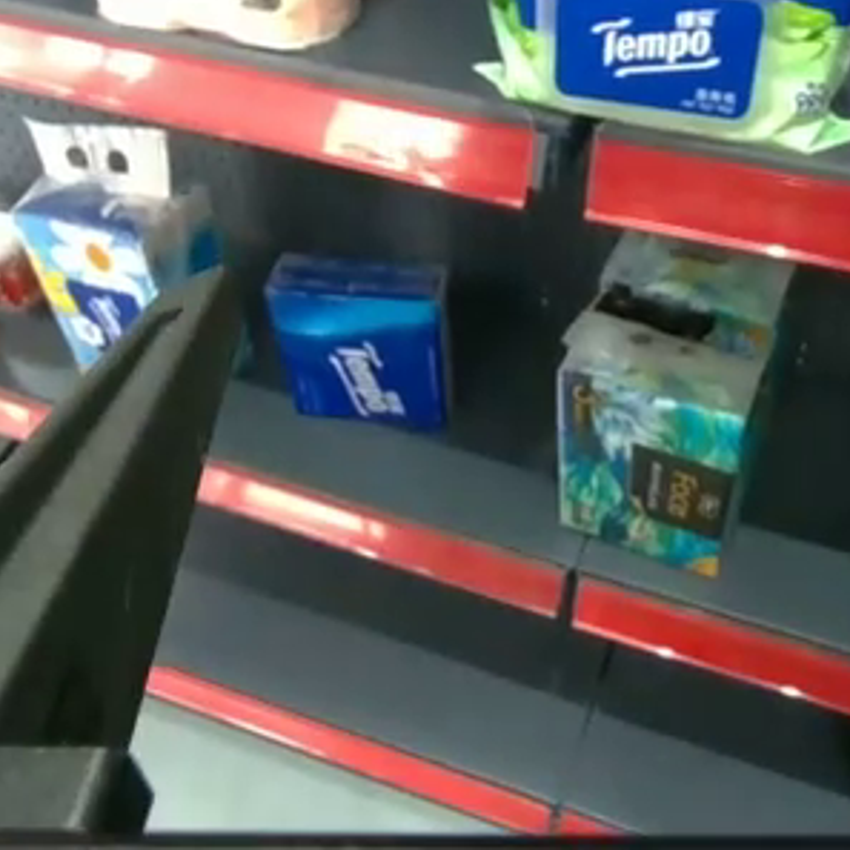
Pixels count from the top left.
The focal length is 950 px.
The teal box at [115, 244] is at a depth of 78.2 centimeters.
The span of the blue pack at [356, 310] from edge to edge is 14.4 centimeters.
